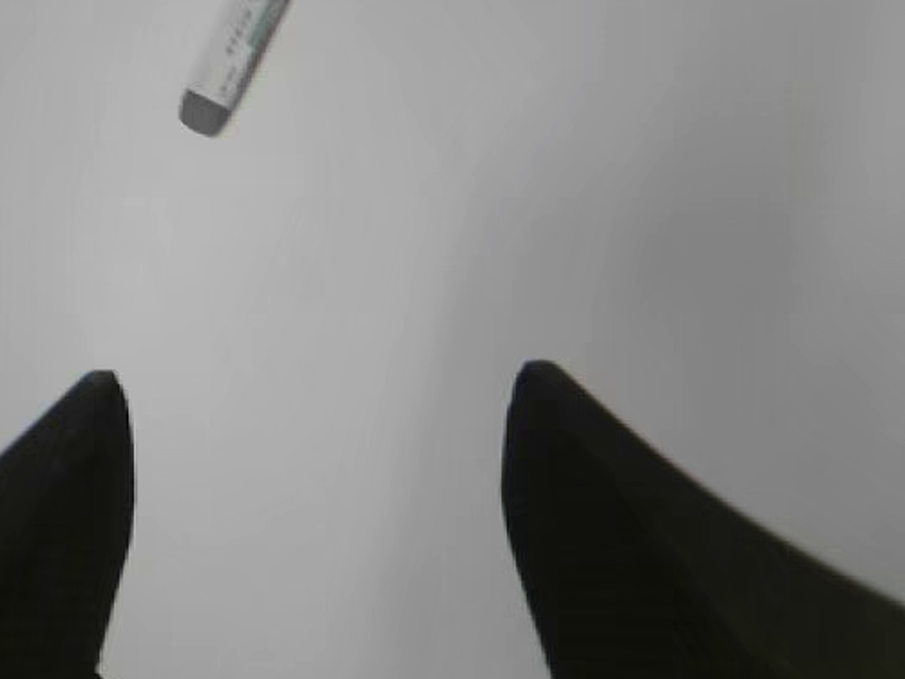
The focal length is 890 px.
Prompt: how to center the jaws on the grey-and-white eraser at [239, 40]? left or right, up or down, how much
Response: 2.4 cm to the left and 1.2 cm up.

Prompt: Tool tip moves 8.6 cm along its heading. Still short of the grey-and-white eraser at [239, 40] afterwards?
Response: Yep.

